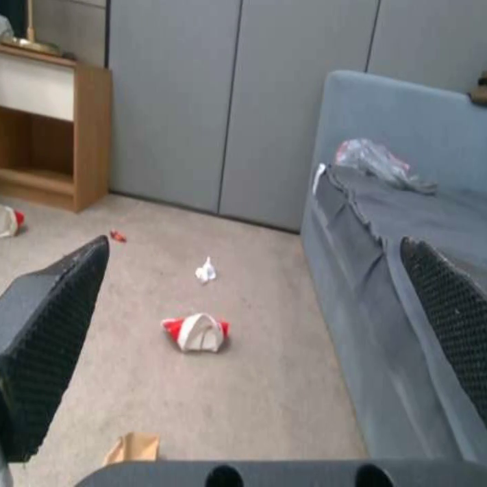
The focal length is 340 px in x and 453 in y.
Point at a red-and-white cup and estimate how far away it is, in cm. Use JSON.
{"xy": [196, 332], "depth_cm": 73.5}
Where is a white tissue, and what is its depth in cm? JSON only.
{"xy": [205, 272], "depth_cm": 103.9}
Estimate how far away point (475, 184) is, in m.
1.214
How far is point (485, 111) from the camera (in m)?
1.182
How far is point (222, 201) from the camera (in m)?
1.569
